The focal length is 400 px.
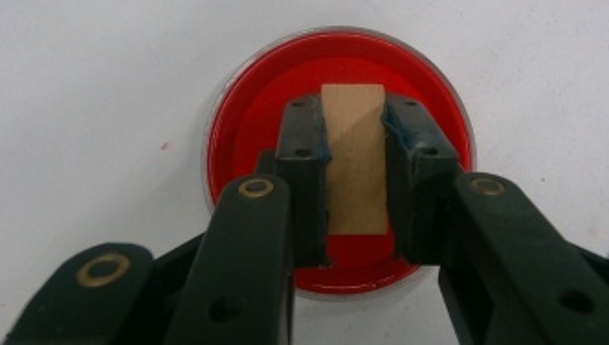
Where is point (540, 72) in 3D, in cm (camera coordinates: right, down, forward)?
(7.8, -3.3, 12.5)

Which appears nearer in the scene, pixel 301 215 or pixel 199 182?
pixel 301 215

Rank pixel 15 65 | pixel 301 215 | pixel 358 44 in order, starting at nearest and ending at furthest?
1. pixel 301 215
2. pixel 358 44
3. pixel 15 65

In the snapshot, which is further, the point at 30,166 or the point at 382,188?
the point at 30,166

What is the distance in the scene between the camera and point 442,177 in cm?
8.1

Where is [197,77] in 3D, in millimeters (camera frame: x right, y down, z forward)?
(-35, -31, 132)

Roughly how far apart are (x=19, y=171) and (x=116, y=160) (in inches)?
1.25

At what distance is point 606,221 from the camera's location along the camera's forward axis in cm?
12.2

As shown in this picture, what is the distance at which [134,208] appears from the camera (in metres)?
0.132

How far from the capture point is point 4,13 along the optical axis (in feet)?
0.449

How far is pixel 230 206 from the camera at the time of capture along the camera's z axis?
0.073m

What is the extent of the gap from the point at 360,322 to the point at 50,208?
0.347ft

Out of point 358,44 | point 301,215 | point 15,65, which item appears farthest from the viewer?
point 15,65

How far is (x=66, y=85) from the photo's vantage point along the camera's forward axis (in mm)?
135

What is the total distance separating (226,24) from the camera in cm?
13.2

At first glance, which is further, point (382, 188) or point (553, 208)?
point (553, 208)

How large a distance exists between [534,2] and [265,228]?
121 millimetres

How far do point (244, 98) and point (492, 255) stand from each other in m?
0.081

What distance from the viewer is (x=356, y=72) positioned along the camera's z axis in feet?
0.386

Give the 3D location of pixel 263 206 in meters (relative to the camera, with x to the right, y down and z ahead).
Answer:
(-0.007, 0.006, 0.073)

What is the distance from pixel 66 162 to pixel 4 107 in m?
0.028

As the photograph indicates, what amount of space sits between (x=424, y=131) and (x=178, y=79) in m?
0.084

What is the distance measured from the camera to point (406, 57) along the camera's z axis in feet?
0.369
